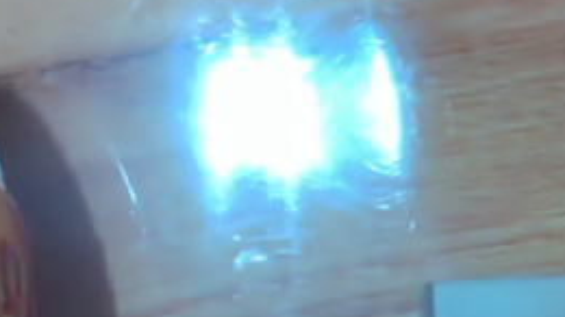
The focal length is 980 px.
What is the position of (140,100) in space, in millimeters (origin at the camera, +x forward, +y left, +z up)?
(254, 36, 15)

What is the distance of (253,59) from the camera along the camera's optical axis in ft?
0.826

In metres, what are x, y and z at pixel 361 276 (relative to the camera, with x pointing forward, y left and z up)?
(0.244, -0.020, -0.030)

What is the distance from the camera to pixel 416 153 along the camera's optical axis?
24.5 centimetres

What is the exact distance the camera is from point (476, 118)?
245mm

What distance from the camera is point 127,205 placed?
251mm

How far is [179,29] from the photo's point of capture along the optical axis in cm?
25.4

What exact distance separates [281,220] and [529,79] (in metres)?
0.072

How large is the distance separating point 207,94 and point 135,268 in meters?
0.047

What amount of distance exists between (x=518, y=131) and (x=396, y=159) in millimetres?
32

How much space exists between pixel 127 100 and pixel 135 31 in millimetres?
18

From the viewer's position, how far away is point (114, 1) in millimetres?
257

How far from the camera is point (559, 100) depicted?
0.243 meters

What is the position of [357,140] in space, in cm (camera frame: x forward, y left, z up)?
(24.7, -1.9, 0.5)

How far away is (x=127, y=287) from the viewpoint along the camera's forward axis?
9.82 inches

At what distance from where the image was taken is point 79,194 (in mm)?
253

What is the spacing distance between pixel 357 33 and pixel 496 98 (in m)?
0.039
